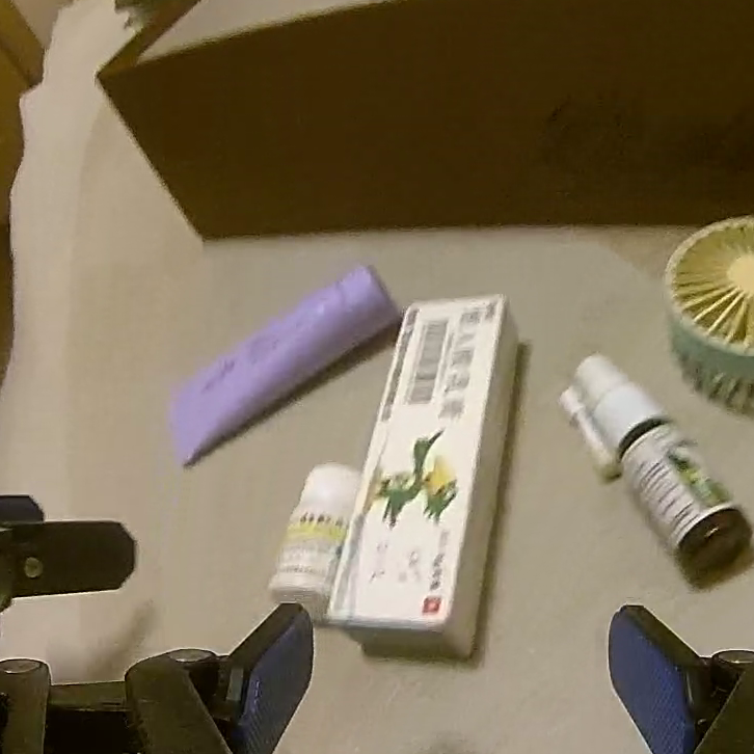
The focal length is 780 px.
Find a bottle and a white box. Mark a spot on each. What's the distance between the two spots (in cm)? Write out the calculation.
Bottle: at (689, 506), depth ≈ 21.5 cm
White box: at (418, 543), depth ≈ 23.2 cm
Gap in the image plane ≈ 7.9 cm
Depth gap = 23.2 - 21.5 = 1.7 cm
Distance = √(gap in the image plane² + depth gap²) = √(7.9² + 1.7²) = 8.1 cm
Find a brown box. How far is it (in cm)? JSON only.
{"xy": [619, 32], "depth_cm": 24.3}
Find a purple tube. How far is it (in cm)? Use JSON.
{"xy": [354, 310], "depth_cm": 30.9}
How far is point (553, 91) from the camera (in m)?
0.27
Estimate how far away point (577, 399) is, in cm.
26.9
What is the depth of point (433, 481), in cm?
24.3
